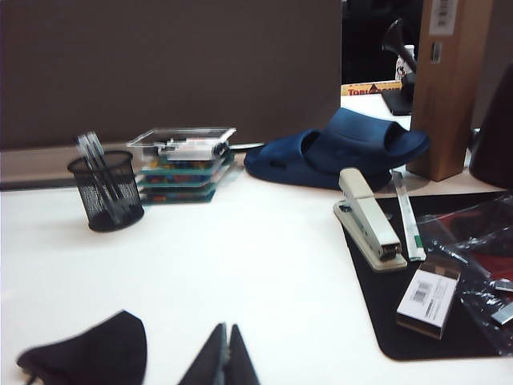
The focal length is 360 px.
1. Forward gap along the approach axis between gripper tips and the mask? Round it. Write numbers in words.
fourteen centimetres
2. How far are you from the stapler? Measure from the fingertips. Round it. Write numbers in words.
thirty-five centimetres
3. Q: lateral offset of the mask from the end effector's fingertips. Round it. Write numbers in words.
fifteen centimetres left
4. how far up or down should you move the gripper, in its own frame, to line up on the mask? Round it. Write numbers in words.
twenty-two centimetres down
